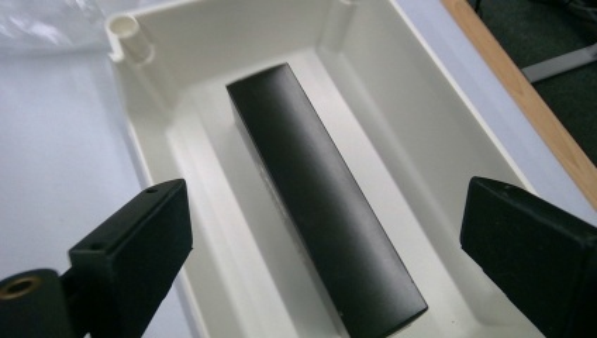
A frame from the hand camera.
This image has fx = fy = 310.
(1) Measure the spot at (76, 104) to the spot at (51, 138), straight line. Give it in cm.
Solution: 3.4 cm
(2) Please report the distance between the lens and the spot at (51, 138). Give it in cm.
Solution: 24.0 cm
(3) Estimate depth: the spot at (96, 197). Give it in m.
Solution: 0.228 m
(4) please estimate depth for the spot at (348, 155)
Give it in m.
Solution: 0.266 m
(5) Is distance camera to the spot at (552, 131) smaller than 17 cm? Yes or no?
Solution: no
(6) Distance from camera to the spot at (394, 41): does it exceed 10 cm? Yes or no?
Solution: yes
